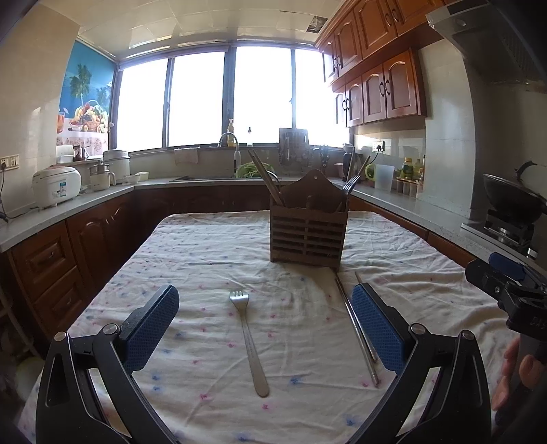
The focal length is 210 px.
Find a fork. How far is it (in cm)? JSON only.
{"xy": [240, 299], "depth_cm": 28.7}
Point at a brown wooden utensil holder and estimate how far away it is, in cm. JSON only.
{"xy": [303, 236], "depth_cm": 39.4}
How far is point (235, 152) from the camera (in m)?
1.728
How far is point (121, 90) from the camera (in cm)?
165.7
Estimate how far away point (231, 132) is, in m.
1.799
